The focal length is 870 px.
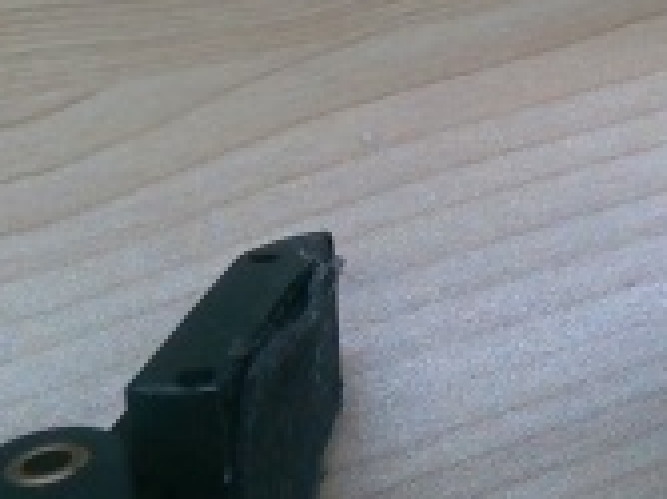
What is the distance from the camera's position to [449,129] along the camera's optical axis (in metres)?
0.13

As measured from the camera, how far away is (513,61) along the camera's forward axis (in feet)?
0.45

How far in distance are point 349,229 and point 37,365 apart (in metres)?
0.04

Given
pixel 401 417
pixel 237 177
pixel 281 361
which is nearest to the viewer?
pixel 281 361

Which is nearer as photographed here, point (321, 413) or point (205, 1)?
point (321, 413)

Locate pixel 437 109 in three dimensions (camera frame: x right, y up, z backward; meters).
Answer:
(0.016, 0.022, -0.134)

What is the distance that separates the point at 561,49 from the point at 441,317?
2.10 inches

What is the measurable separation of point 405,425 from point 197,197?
0.147 feet

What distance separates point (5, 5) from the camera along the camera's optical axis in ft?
0.49

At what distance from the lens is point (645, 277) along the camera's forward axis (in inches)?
4.57

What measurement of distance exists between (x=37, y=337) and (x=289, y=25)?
2.44 inches

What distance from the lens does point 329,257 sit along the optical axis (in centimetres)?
9.5

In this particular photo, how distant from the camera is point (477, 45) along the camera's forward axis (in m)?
0.14

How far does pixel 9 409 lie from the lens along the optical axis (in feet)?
0.37

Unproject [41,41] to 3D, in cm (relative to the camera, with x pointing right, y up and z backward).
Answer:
(-4.4, 3.2, -14.5)

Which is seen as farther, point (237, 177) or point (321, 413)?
point (237, 177)

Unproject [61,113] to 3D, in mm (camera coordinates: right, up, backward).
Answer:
(-39, 20, -137)

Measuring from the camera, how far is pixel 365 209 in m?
0.12

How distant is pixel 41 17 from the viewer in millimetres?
148

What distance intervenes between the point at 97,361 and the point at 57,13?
0.204 ft

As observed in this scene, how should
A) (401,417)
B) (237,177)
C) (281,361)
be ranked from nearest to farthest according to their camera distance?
(281,361) → (401,417) → (237,177)

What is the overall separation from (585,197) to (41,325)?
7.5 centimetres
